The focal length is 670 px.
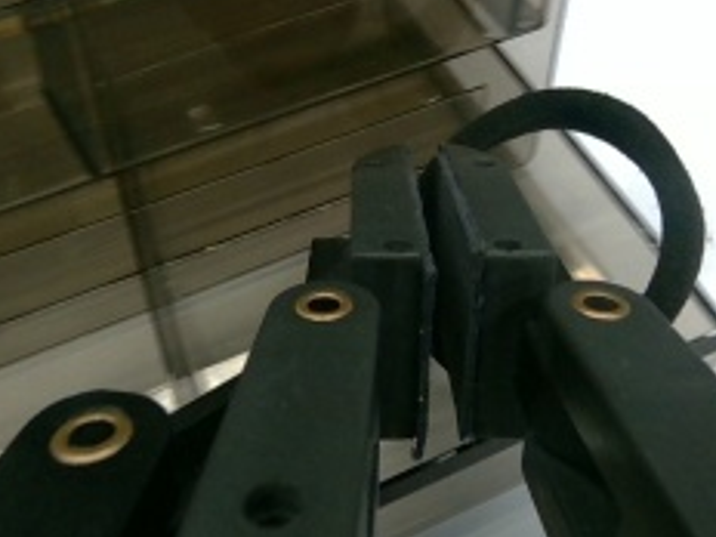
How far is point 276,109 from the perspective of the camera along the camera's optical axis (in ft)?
0.360

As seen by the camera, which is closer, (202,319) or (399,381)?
(399,381)

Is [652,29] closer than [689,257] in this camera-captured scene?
No

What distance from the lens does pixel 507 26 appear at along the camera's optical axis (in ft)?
0.377

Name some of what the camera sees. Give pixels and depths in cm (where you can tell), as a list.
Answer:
- black ring [624,180]
- bottom drawer [233,282]: 13.5 cm

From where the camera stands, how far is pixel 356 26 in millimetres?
102

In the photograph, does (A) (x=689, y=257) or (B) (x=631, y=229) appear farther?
(B) (x=631, y=229)

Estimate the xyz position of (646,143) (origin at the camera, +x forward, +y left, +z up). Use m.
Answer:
(0.095, -0.042, 0.018)

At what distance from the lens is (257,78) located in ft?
0.337

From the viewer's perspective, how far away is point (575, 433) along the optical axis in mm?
64

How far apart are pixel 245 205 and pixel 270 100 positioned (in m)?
0.028

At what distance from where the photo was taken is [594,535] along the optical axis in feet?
0.202

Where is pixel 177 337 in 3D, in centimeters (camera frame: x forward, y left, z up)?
(12.9, 3.4, -1.3)

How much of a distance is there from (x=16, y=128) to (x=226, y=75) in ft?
0.097

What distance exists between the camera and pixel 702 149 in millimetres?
147

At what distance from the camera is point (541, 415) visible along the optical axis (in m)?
0.071

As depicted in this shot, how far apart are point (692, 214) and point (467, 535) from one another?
60mm
